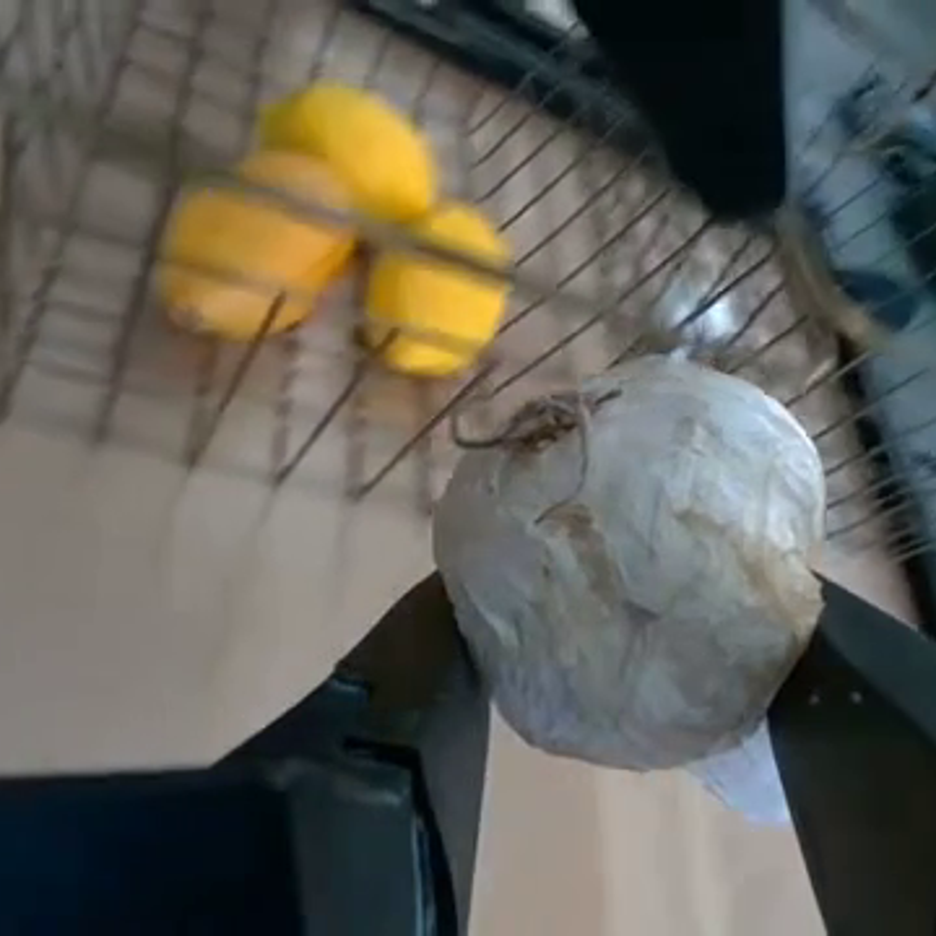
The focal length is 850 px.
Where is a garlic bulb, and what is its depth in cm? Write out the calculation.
Position in the image: (630, 521)
Edge pixels: (577, 394), (725, 749)
Apparent size = √((725 - 577)² + (749 - 394)²) = 385 px
True size ≈ 3.9 cm
Depth = focal length × true size / apparent size = 850 × 3.9 / 385 = 8.6 cm
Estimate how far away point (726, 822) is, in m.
0.275
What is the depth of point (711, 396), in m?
0.087
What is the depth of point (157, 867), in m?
0.037
